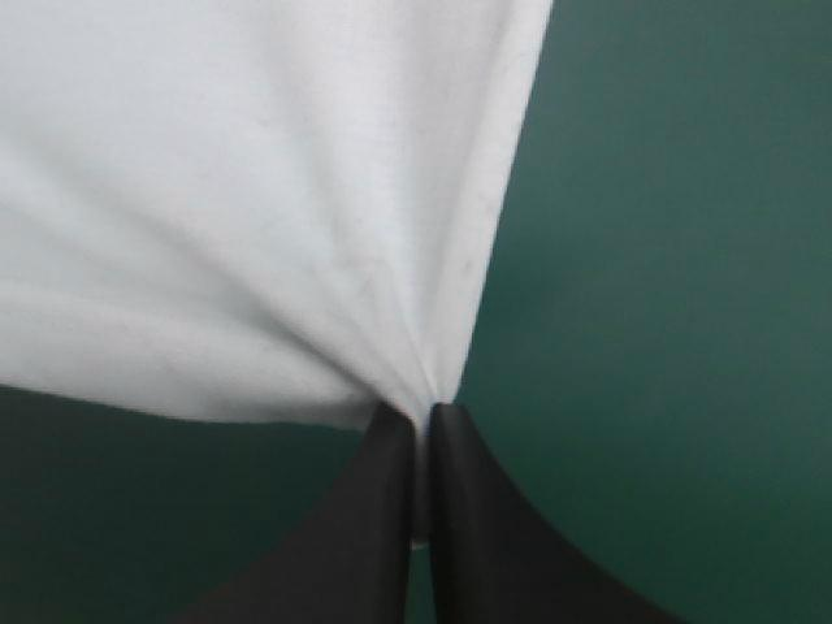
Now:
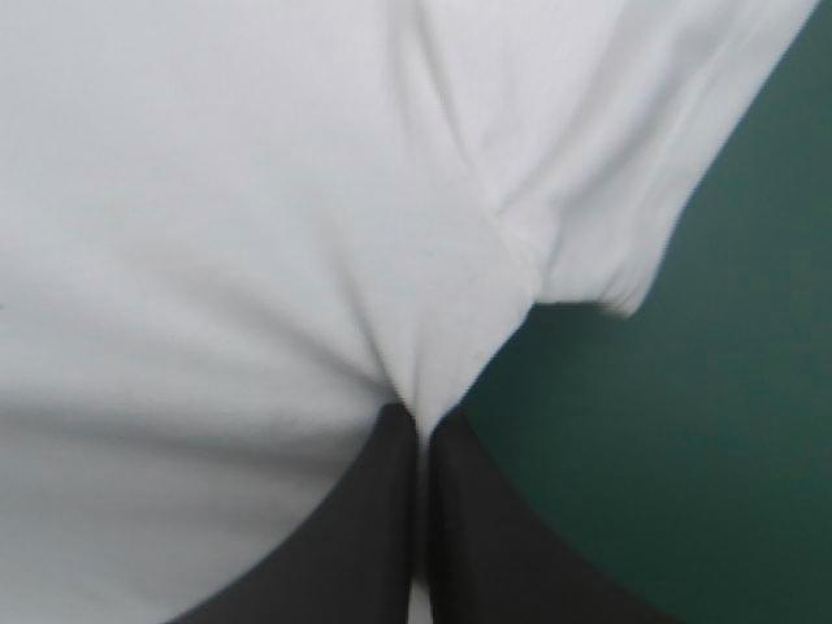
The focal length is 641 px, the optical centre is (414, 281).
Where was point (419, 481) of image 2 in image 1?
on the gripper
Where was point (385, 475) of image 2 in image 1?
on the gripper
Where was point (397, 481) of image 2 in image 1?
on the gripper
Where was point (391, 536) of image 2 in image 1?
on the gripper
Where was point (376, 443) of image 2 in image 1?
on the gripper
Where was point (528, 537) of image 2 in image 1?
on the gripper
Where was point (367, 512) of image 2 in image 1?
on the gripper
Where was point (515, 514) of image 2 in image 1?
on the gripper
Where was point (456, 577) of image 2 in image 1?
on the gripper
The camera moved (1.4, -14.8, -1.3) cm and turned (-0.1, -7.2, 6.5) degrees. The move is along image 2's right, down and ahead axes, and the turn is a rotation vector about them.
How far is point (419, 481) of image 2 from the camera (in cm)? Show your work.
In image 1: it moves with the camera, so can't triangulate
Estimated depth ≈ 10.8 cm
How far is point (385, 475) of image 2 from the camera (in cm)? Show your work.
In image 1: it moves with the camera, so can't triangulate
Estimated depth ≈ 9.1 cm
